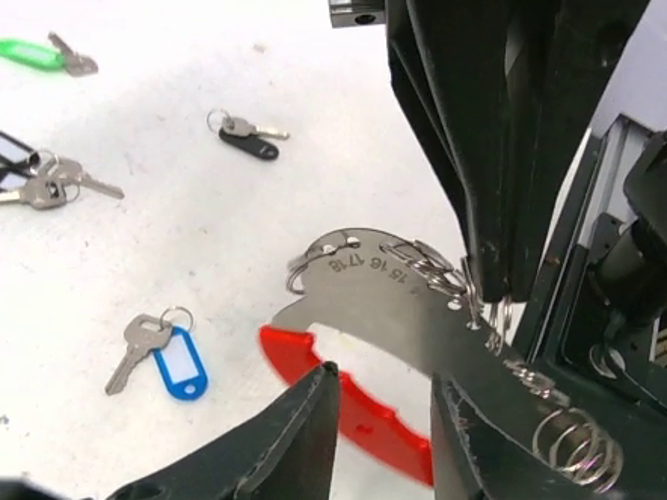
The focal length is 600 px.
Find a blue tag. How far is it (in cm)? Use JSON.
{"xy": [178, 361], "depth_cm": 33.3}
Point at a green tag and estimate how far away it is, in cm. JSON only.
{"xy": [33, 55], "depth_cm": 43.7}
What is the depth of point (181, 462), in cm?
8.8
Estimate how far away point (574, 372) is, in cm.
42.8
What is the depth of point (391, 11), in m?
0.146
